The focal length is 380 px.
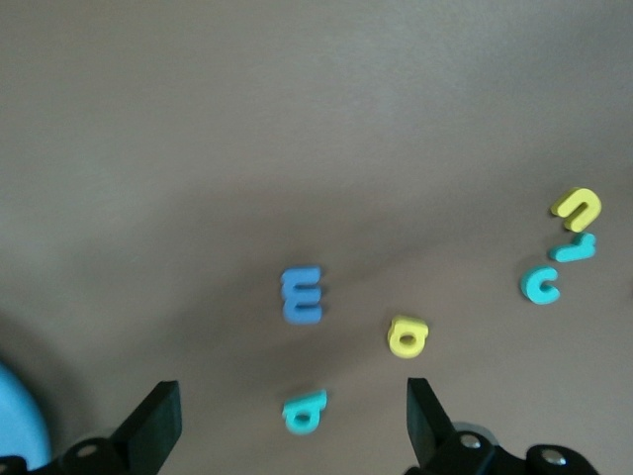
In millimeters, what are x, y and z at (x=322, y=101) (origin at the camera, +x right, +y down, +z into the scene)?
(2, -82, 223)

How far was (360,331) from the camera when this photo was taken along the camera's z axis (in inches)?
10.32

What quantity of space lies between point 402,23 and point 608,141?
0.148m

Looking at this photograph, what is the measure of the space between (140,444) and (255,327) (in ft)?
0.463

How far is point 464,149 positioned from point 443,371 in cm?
15.4

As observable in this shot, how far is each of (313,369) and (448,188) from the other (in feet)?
0.500

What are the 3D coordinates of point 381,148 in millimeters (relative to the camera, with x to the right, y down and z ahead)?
(37, -56, 231)

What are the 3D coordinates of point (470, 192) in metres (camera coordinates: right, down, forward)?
(0.095, -0.031, 0.240)

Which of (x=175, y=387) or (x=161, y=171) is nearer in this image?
(x=175, y=387)

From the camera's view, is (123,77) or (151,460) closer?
(151,460)

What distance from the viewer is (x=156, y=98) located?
219 mm

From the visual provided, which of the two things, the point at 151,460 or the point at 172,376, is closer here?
the point at 151,460

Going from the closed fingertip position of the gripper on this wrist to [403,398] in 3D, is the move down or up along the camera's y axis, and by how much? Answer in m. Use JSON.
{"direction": "down", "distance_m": 0.052}

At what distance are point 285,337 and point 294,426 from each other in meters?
0.066

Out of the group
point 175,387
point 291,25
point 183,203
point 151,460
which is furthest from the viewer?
point 183,203

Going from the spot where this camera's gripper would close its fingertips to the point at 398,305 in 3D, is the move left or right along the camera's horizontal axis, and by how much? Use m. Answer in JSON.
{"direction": "right", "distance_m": 0.063}

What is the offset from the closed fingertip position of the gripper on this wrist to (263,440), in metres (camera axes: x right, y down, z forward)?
(-0.031, 0.085, 0.118)

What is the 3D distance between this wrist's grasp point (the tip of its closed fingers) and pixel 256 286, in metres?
0.098

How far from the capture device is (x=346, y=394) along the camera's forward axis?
0.275 m

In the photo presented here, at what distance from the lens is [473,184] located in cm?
23.9

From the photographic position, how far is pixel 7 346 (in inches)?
10.00

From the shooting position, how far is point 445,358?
271 millimetres

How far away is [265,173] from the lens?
23.2 cm

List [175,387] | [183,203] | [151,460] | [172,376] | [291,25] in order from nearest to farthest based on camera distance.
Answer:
1. [151,460]
2. [175,387]
3. [291,25]
4. [183,203]
5. [172,376]

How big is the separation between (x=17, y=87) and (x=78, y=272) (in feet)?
0.366

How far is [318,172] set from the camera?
233 millimetres

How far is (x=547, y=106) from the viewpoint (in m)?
0.229
